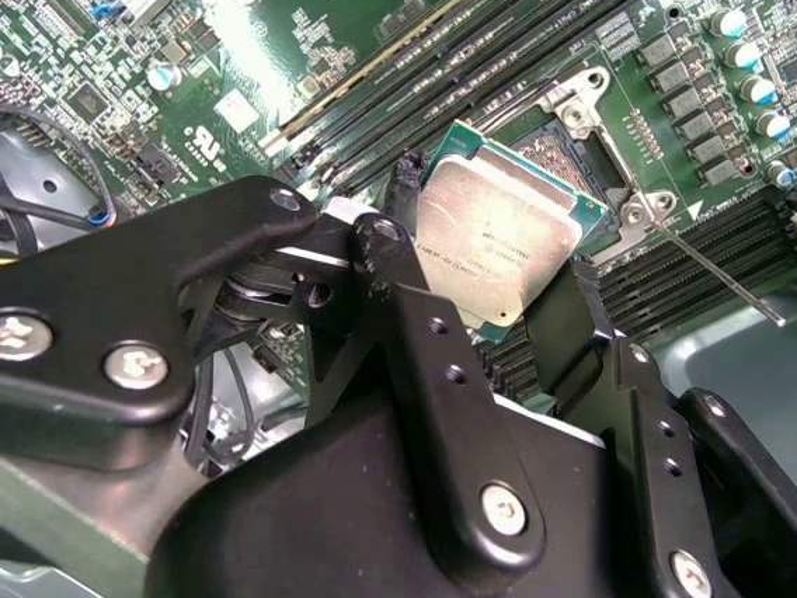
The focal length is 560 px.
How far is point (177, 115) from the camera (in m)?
0.21
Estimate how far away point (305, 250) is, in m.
0.11
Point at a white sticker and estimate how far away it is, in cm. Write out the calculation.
Position in the image: (235, 110)
Opposite edges: (223, 97), (250, 124)
Size in the image = sqrt((250 - 223)**2 + (124 - 97)**2) = 38 px
True size ~ 1.3 cm
Distance from the camera = focal length * true size / size in the image = 560 * 1.3 / 38 = 19.2 cm
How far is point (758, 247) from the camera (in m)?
0.22
